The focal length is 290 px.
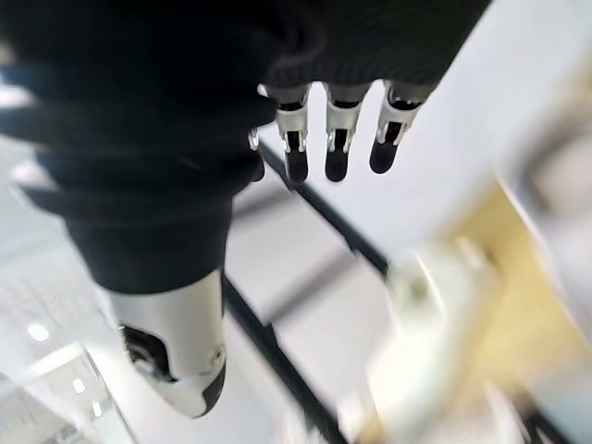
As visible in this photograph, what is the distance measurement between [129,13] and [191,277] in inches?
1.77

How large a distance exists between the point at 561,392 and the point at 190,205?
21.75 inches

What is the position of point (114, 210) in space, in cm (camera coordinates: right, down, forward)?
(-2.9, -0.5, 5.1)

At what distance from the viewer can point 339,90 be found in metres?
0.100

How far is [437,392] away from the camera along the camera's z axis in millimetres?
245

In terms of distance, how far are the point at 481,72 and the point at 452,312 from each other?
11.72 inches

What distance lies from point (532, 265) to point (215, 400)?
372 mm

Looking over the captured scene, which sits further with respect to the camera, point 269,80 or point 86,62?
point 269,80

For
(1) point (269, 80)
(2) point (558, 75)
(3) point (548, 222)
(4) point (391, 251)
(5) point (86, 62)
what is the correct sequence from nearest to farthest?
1. (5) point (86, 62)
2. (1) point (269, 80)
3. (3) point (548, 222)
4. (2) point (558, 75)
5. (4) point (391, 251)

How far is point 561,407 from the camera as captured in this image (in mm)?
392

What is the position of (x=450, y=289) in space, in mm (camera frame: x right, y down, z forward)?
(185, 58, 325)

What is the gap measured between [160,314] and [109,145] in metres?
0.035

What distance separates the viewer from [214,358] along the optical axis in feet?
0.252

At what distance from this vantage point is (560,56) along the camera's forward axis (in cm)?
30.9

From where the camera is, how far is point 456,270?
1.154 ft

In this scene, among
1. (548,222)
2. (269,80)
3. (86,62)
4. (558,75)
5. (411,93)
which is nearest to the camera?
(86,62)

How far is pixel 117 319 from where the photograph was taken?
0.228ft

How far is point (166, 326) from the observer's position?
65 millimetres

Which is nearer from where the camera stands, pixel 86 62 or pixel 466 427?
pixel 86 62

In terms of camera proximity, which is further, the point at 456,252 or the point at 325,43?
the point at 456,252

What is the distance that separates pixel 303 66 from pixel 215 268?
0.157 ft

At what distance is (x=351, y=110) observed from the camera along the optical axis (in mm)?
124

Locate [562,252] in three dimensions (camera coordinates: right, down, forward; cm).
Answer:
(22.0, 1.1, 22.9)
